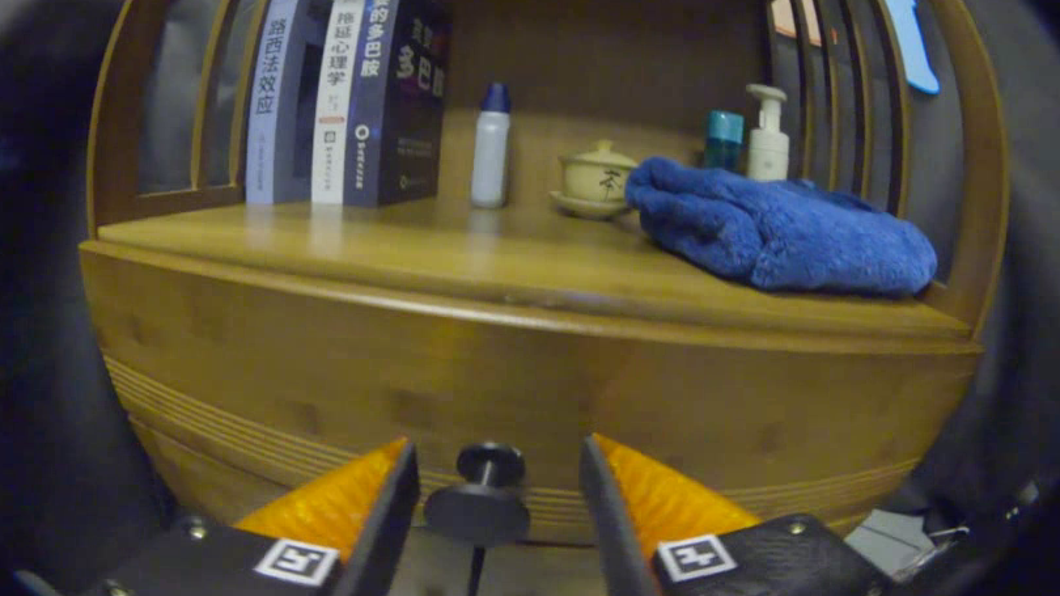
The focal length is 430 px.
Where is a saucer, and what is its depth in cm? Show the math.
Location: (596, 210)
Opposite edges: (552, 201), (621, 212)
Size in pixels = √((621 - 552)² + (212 - 201)²) = 70 px
Real size ≈ 6.3 cm
Depth = focal length × real size / size in pixels = 430 × 6.3 / 70 = 38.7 cm
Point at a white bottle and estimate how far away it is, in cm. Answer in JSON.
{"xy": [771, 144], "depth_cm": 34.2}
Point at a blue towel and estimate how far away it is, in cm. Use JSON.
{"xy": [788, 236], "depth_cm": 15.2}
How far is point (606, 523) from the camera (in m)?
0.09
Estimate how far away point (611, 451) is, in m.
0.13
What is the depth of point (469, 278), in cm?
15.7
